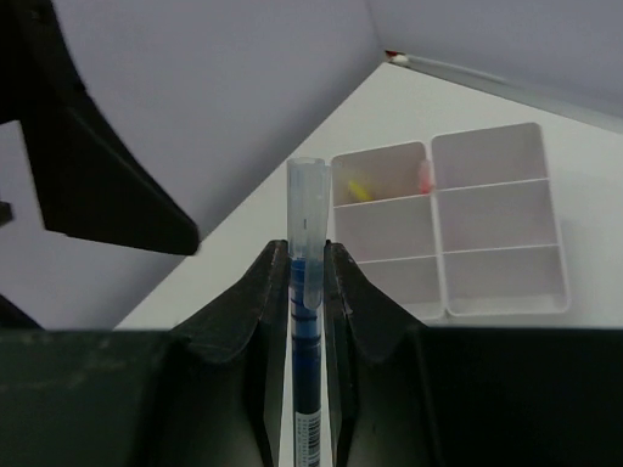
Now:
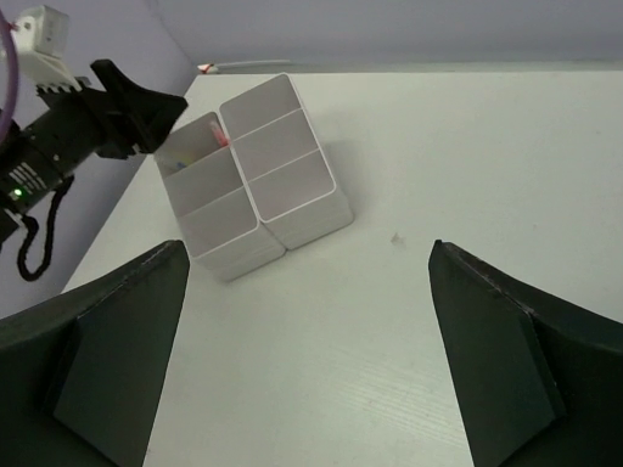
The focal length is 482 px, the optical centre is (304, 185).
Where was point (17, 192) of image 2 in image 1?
moved
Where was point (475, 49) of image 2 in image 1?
out of view
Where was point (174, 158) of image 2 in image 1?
[351, 180]
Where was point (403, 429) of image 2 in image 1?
out of view
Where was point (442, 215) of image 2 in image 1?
out of view
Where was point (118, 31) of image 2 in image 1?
out of view
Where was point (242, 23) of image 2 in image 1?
[467, 21]
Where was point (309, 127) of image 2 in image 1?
[549, 206]
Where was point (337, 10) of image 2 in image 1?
[618, 44]
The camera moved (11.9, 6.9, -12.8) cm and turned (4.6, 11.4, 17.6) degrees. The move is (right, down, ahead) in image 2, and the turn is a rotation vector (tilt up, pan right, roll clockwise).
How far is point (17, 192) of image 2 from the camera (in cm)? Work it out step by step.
Same point in image 1: it moved, so can't triangulate
Estimated depth ≈ 39.3 cm
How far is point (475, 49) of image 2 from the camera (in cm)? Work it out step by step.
Same point in image 1: out of view, so can't triangulate
Estimated depth ≈ 63.8 cm
